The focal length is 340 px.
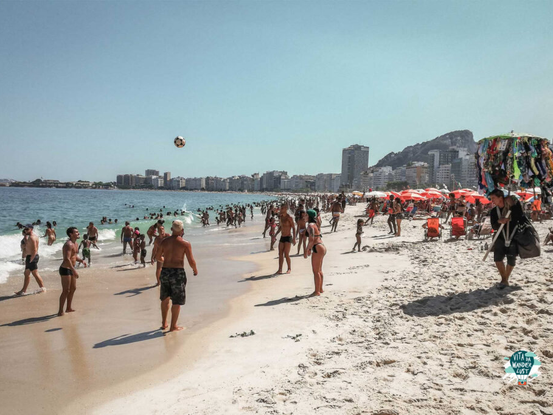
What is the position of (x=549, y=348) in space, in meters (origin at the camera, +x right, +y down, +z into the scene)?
(2.62, 1.36, 3.32)

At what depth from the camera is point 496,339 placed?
3636 mm

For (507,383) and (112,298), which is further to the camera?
(112,298)

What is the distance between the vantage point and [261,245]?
1506 centimetres

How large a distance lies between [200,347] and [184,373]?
650mm

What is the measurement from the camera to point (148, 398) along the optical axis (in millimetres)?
3167

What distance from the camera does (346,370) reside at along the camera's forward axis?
3292mm

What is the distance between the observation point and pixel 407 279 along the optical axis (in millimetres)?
6621

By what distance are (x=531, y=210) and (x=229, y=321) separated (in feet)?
67.5

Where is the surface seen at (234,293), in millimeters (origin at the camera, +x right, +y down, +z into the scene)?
(-894, 1823, 7067)

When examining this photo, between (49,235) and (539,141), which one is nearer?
(539,141)

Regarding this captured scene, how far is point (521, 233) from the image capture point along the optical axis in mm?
5133

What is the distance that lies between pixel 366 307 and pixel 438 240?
769 centimetres

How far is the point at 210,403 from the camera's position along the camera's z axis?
291cm

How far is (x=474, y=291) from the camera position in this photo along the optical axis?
5.34 meters

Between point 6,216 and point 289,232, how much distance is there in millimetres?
39064

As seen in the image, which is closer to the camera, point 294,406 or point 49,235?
point 294,406

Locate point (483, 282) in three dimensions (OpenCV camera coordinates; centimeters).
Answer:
(350, 127, 579)

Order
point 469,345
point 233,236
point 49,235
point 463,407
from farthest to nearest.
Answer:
point 233,236 > point 49,235 > point 469,345 > point 463,407

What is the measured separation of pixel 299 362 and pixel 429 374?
1.23m

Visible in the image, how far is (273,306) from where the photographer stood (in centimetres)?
569

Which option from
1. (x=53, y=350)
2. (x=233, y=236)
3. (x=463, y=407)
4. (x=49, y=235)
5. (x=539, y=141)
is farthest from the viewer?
(x=233, y=236)

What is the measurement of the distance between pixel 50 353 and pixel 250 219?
97.5 feet
